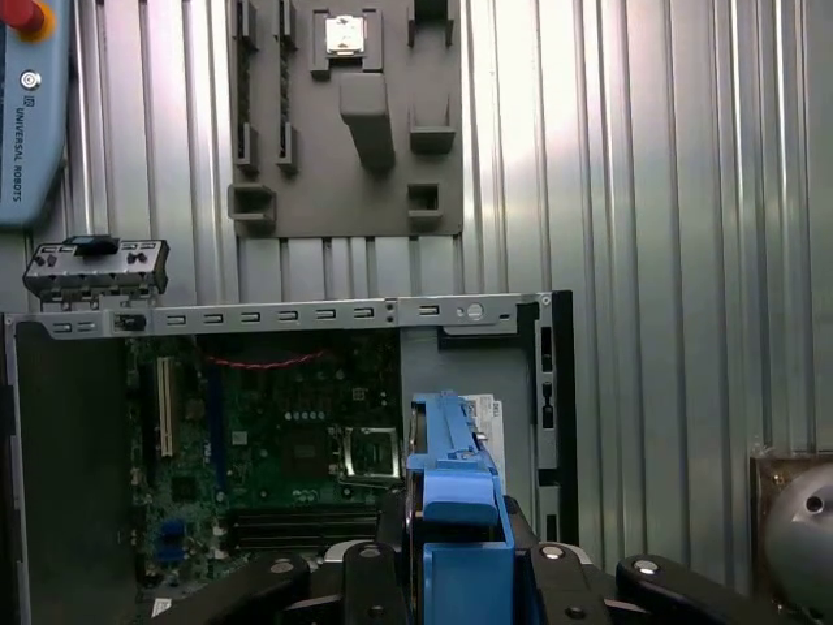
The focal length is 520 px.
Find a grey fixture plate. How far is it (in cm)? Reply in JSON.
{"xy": [344, 117], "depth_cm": 33.0}
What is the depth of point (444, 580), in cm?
11.5
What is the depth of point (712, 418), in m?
0.473
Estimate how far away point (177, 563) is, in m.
0.458
